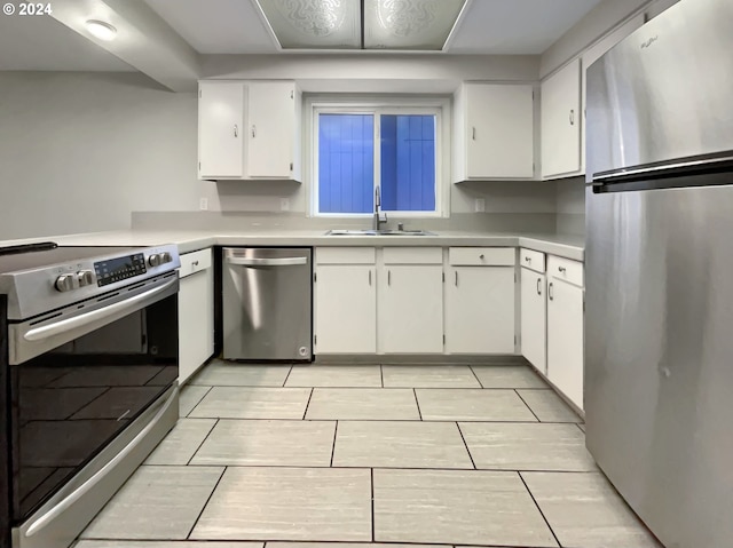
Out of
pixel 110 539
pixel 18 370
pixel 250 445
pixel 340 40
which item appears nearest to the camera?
pixel 18 370

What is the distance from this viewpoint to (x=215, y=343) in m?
3.29

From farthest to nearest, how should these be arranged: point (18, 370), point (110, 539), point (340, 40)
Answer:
point (340, 40)
point (110, 539)
point (18, 370)

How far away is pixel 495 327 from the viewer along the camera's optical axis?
10.6 feet

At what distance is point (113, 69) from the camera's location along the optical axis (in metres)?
3.69

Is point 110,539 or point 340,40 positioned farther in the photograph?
point 340,40

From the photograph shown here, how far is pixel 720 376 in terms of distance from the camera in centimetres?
116

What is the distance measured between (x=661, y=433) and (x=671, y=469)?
0.10 meters

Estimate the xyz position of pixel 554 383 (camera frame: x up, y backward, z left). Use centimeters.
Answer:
(-59, -261, -102)

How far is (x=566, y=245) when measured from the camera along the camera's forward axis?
2400 mm

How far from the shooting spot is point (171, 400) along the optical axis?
2.22 metres

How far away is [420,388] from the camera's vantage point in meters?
2.85

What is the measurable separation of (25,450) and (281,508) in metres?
0.80

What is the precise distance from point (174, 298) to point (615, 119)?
1966 mm

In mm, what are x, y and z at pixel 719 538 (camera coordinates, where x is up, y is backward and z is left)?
(-627, -1146, -837)

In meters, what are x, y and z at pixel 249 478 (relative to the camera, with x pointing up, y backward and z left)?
(-0.78, -1.84, 0.45)

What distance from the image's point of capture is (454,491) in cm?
176

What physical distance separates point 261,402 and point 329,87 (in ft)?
7.74

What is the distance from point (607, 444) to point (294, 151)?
2.69m

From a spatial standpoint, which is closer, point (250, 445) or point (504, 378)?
point (250, 445)

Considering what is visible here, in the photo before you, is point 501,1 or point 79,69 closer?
point 501,1

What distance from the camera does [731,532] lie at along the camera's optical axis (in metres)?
1.11

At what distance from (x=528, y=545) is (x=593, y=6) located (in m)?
2.72
